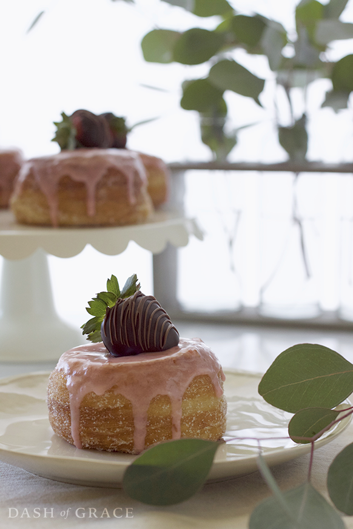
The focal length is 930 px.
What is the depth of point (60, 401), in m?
0.459
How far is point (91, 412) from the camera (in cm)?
44.7
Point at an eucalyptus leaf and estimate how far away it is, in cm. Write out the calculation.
Location: (170, 471)
Edges: (126, 492), (218, 445)
Span in pixels = sqrt((218 - 126)**2 + (492 - 445)**2) = 103 px
Actual span ~ 4.1 cm
Depth = focal length * actual span / span in pixels = 930 * 4.1 / 103 = 37.0 cm
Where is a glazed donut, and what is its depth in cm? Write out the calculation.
Location: (137, 396)
Edges: (47, 402), (222, 392)
Span in pixels = sqrt((222 - 47)**2 + (402 - 392)**2) = 175 px
Actual span ~ 8.4 cm
Depth = focal length * actual span / span in pixels = 930 * 8.4 / 175 = 44.6 cm
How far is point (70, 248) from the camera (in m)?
0.626
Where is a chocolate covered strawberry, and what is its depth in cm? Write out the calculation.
Location: (128, 320)
Edges: (88, 303), (178, 342)
Span in pixels = sqrt((178 - 88)**2 + (342 - 303)**2) = 98 px
Actual span ~ 4.8 cm
Depth = focal length * actual span / span in pixels = 930 * 4.8 / 98 = 45.6 cm
